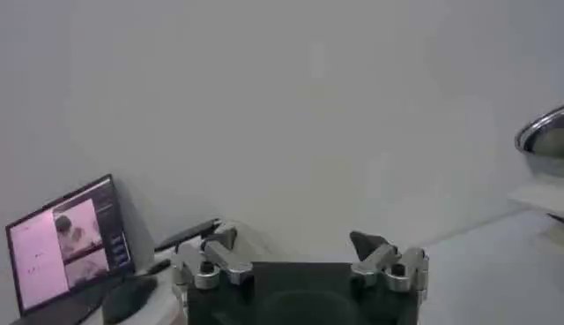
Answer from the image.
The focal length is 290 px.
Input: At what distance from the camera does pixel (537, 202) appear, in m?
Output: About 0.272 metres.
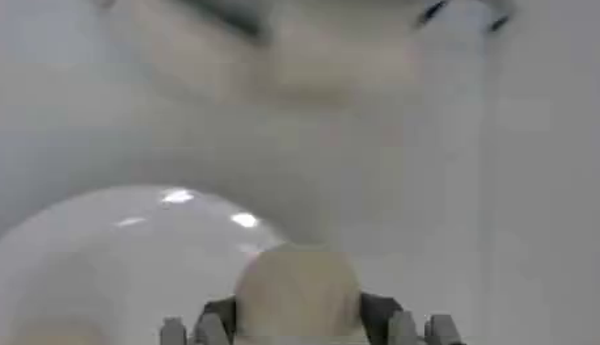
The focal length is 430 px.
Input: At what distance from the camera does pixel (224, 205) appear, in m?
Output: About 0.348 metres.
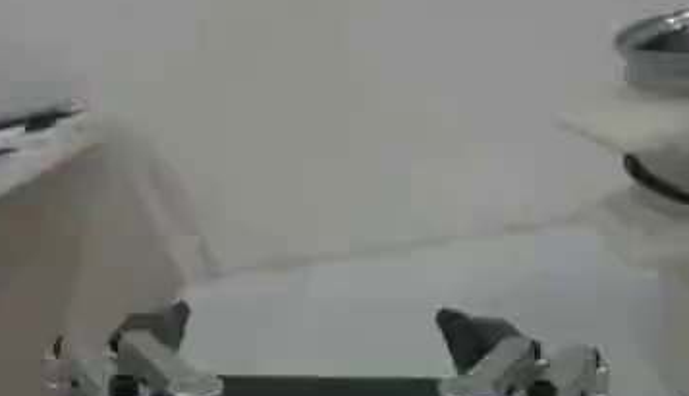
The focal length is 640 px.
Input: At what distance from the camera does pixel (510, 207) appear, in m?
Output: About 0.714 metres.
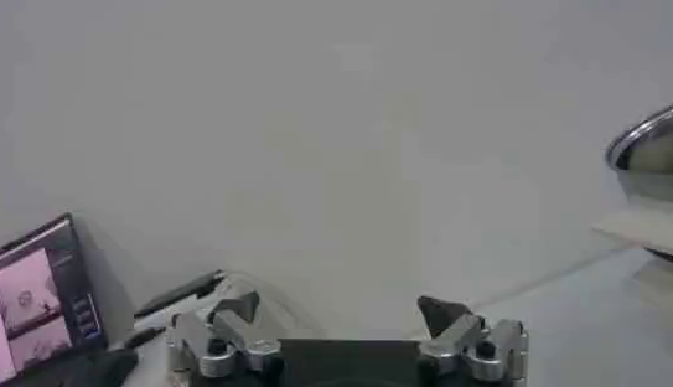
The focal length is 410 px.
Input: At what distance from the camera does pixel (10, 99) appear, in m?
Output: About 0.709 metres.
